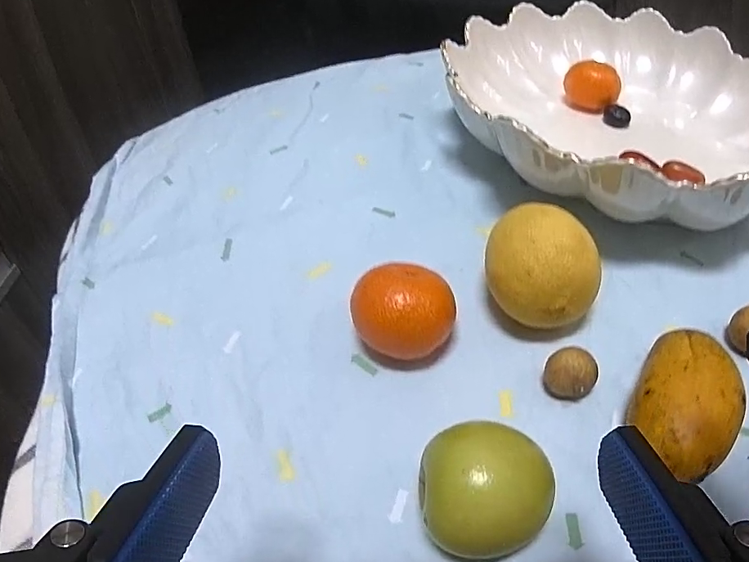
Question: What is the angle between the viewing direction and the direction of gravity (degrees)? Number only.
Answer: 44

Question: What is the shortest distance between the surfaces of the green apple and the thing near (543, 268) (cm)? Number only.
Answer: 6.5

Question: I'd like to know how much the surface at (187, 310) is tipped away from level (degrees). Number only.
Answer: 0

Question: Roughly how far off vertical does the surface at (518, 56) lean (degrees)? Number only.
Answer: 46

